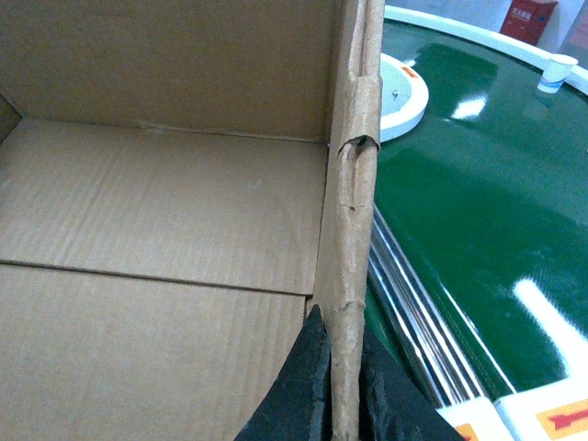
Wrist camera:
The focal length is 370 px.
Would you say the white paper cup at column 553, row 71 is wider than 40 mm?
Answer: yes
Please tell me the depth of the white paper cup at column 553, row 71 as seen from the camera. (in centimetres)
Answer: 101.2 cm or so.
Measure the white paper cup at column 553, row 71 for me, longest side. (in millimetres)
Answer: Looks like 112 mm.
